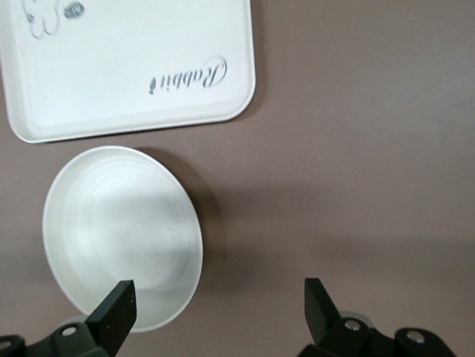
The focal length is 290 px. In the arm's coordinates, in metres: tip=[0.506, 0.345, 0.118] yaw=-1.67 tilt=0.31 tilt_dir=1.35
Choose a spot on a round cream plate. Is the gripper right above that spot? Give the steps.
Round cream plate: pixel (122, 234)
Going straight down, the gripper lands at: (265, 231)
Gap right in the picture ≈ -0.164 m
Gap up in the picture ≈ -0.014 m
Picture right, in the arm's axes = (cos(yaw), sin(yaw)) = (cos(-1.67), sin(-1.67)) = (-0.099, -0.995)
Picture up, in the arm's axes = (-sin(yaw), cos(yaw)) = (0.995, -0.099)
Move = gap right × picture right + gap up × picture up = -0.164 × (-0.099, -0.995) + (-0.014) × (0.995, -0.099) = (0.002, 0.165) m
Target = tip + move = (0.506, 0.345) + (0.002, 0.165) = (0.508, 0.510) m
Length of the move = √(0.002² + 0.165²) = 0.165 m
Lined up (within 0.02 m)? 0.165 ≥ 0.02, so no
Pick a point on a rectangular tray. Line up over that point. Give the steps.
Rectangular tray: pixel (127, 67)
Going straight down, the gripper lands at: (265, 231)
Gap right in the picture ≈ -0.147 m
Gap up in the picture ≈ 0.168 m
Picture right, in the arm's axes = (cos(yaw), sin(yaw)) = (cos(-1.67), sin(-1.67)) = (-0.099, -0.995)
Picture up, in the arm's axes = (-sin(yaw), cos(yaw)) = (0.995, -0.099)
Move = gap right × picture right + gap up × picture up = -0.147 × (-0.099, -0.995) + 0.168 × (0.995, -0.099) = (0.182, 0.130) m
Target = tip + move = (0.506, 0.345) + (0.182, 0.130) = (0.688, 0.475) m
Length of the move = √(0.182² + 0.130²) = 0.224 m
Lined up before the move (within 0.02 m)? 0.224 ≥ 0.02, so no
